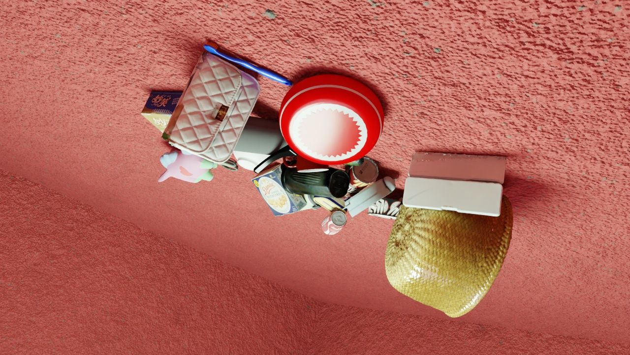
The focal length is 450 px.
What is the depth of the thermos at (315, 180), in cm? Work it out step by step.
Edges: (280, 179), (349, 183)
True size across the view ≈ 17.9 cm
Apparent size = √((349 − 280)² + (183 − 179)²) = 69 px
Distance from the camera = focal length × true size / apparent size = 450 × 17.9 / 69 = 116.7 cm
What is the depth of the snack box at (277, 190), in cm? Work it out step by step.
Edges: (266, 170), (293, 212)
True size across the view ≈ 15.3 cm
Apparent size = √((293 − 266)² + (212 − 170)²) = 50 px
Distance from the camera = focal length × true size / apparent size = 450 × 15.3 / 50 = 137.7 cm
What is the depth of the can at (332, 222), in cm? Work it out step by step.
Edges: (321, 222), (346, 222)
True size across the view ≈ 6.9 cm
Apparent size = 346 − 321 = 25 px
Distance from the camera = focal length × true size / apparent size = 450 × 6.9 / 25 = 124.2 cm
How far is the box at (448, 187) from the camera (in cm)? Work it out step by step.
Edges: (405, 179), (502, 190)
True size across the view ≈ 20.5 cm
Apparent size = √((502 − 405)² + (190 − 179)²) = 98 px
Distance from the camera = focal length × true size / apparent size = 450 × 20.5 / 98 = 94.1 cm
